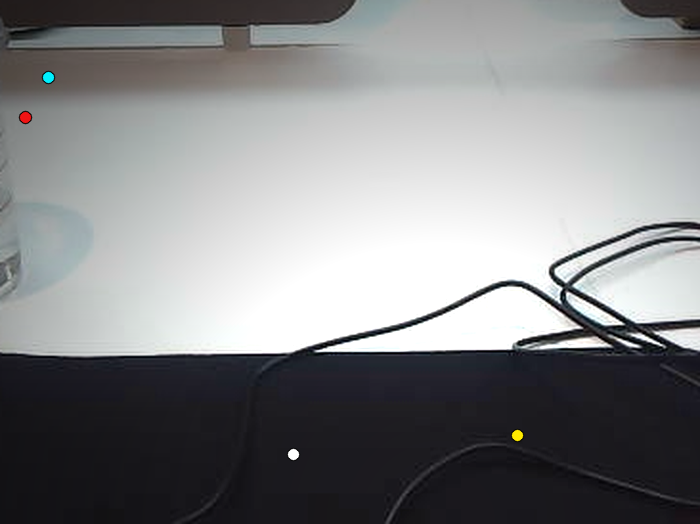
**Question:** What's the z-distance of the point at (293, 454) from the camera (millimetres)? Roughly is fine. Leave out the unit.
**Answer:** 312

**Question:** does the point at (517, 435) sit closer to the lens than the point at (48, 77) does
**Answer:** Yes.

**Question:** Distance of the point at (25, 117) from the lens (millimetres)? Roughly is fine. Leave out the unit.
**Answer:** 593

